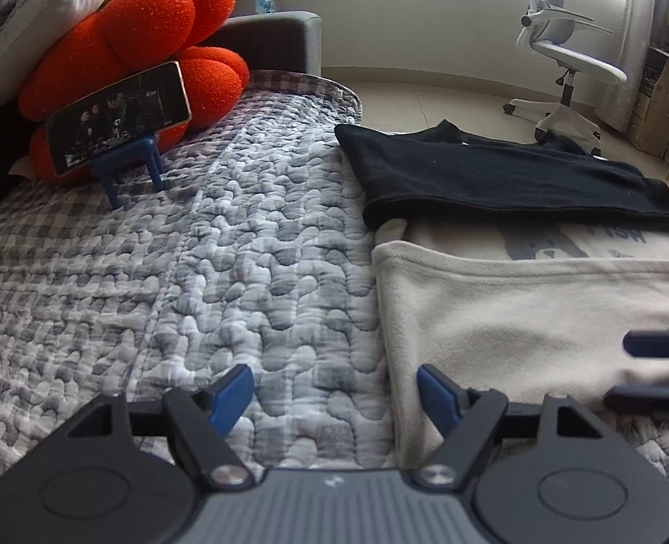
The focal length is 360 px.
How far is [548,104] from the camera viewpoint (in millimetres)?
1471

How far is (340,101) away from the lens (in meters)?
0.605

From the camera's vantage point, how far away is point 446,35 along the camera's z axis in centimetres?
166.5

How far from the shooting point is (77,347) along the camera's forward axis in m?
0.204

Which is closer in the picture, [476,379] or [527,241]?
[476,379]

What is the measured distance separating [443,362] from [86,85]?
46.5 cm

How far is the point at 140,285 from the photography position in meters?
0.243

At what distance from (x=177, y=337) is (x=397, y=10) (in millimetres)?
2119

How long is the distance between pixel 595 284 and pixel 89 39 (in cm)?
55.3

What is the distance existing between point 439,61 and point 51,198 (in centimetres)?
209.3

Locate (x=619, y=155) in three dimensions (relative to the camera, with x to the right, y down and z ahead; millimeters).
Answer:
(1543, -657, 1399)

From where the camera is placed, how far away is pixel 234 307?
0.681 feet

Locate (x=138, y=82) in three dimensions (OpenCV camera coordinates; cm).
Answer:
(-20.4, -20.2, 29.5)

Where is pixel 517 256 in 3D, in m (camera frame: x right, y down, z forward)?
(0.131, -0.012, 0.232)

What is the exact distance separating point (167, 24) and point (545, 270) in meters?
0.458

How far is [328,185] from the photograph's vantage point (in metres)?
0.292

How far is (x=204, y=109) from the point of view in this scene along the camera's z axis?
407 mm

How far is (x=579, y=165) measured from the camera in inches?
12.53

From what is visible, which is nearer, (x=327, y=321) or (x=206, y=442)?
(x=206, y=442)

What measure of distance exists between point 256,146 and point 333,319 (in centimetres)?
25.9

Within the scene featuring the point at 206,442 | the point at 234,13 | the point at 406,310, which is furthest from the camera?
the point at 234,13

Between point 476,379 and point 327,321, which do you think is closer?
point 476,379

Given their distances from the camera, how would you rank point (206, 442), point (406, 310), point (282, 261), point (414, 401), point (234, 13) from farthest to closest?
point (234, 13) → point (282, 261) → point (406, 310) → point (414, 401) → point (206, 442)
